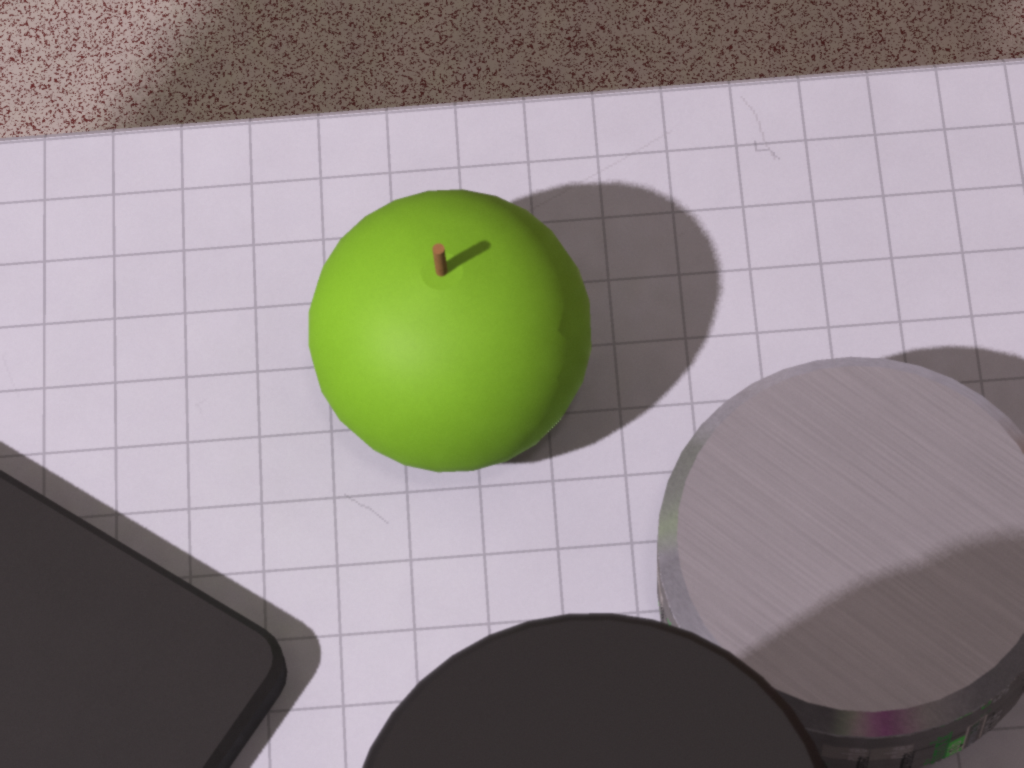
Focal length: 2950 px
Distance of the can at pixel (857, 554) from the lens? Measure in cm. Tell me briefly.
60.7 centimetres, roughly.
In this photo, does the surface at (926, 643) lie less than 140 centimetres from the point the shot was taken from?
Yes
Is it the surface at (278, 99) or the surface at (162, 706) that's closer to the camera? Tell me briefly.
Looks like the surface at (162, 706).
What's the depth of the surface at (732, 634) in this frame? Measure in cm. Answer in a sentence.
I'd estimate 60.1 centimetres.
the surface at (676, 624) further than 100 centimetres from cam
No
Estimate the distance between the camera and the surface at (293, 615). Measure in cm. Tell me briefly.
Maybe 64.5 centimetres.
